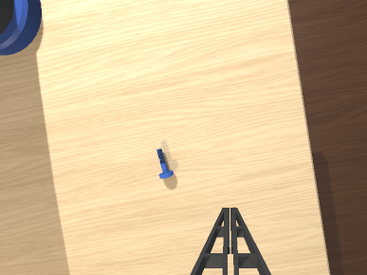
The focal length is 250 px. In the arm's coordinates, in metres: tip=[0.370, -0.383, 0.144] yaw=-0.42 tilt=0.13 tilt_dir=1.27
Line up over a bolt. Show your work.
Bolt: pixel (163, 166)
Spot straight below the gripper: (230, 165)
Gap right in the picture ~ -0.068 m
Gap up in the picture ~ 0.003 m
Picture right, in the arm's axes = (cos(yaw), sin(yaw)) = (cos(-0.42), sin(-0.42)) = (0.913, -0.408)
Picture up, in the arm's axes = (-sin(yaw), cos(yaw)) = (0.408, 0.913)
Move = gap right * picture right + gap up * picture up = -0.068 * (0.913, -0.408) + 0.003 * (0.408, 0.913) = (-0.061, 0.030) m
Target = tip + move = (0.370, -0.383) + (-0.061, 0.030) = (0.309, -0.353) m
Distance to move = sqrt((-0.061)**2 + 0.030**2) = 0.068 m
Lined up already (within 0.02 m)? 0.068 >= 0.02, so no
